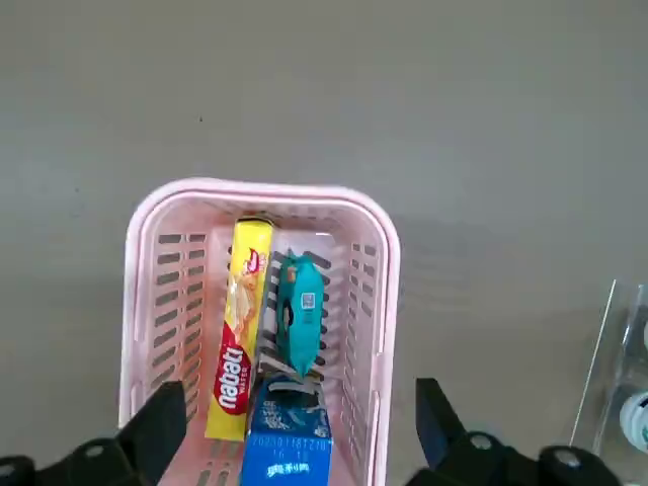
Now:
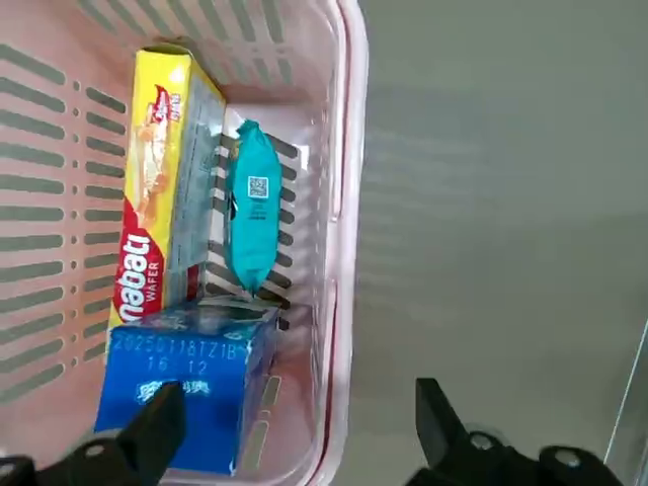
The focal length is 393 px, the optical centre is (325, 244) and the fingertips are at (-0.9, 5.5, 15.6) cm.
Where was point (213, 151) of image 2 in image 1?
[270, 267]
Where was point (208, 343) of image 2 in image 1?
[308, 440]
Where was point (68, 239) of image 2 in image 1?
[177, 346]
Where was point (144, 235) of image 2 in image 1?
[239, 349]
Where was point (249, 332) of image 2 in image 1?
[325, 426]
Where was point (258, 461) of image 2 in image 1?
out of view
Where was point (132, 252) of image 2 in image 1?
[230, 360]
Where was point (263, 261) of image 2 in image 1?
[311, 353]
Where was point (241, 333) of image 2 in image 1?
[323, 429]
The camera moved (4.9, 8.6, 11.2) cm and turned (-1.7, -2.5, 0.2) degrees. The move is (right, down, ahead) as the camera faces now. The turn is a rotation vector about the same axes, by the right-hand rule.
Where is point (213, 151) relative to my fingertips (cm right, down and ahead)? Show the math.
In image 1: (270, 267)
Lens distortion: small
Without the rotation = (270, 267) rotated by (1.7, 2.5, -0.2) degrees = (288, 255)
Parallax in y = 255 - 151 = 104 px
Pixels from centre = 255 - 244 = 11 px
Depth = (focal length × move down - pixels from centre × move ahead) / parallax = (393 × 8.6 - 11 × 11.2) / 104 = (3379.8 - 123.2) / 104 = 3256.6 / 104 = 31.3 cm
Right of the camera = (x - centre x) × depth / focal length = (213 - 325) × 31.3 / 393 = -8.9 cm
Down from the camera = (y - centre y) × depth / focal length = (151 - 244) × 31.3 / 393 = -7.4 cm
Offset = (right, down, depth) - fingertips = (-8.9, -7.4, 31.3) - (-0.9, 5.5, 15.6) = (-8.0, -12.9, 15.7) cm
Is that point where the fingertips would close? no
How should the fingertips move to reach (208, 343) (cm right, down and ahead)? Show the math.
In image 1: (308, 440)
Lens distortion: small
Without the rotation = (308, 440) rotated by (1.7, 2.5, -0.2) degrees = (326, 426)
Parallax in x = 326 - 208 = 118 px
Pixels from centre = 326 - 325 = 1 px
Depth = (focal length × move right - pixels from centre × move ahead) / parallax = (393 × 4.9 - 1 × 11.2) / 118 = (1925.7 - 11.2) / 118 = 1914.5 / 118 = 16.2 cm
Right of the camera = (x - centre x) × depth / focal length = (208 - 325) × 16.2 / 393 = -4.8 cm
Down from the camera = (y - centre y) × depth / focal length = (343 - 244) × 16.2 / 393 = 4.1 cm
Offset = (right, down, depth) - fingertips = (-4.8, 4.1, 16.2) - (-0.9, 5.5, 15.6) = (-3.9, -1.4, 0.6) cm
Is that point where the fingertips would close? maybe
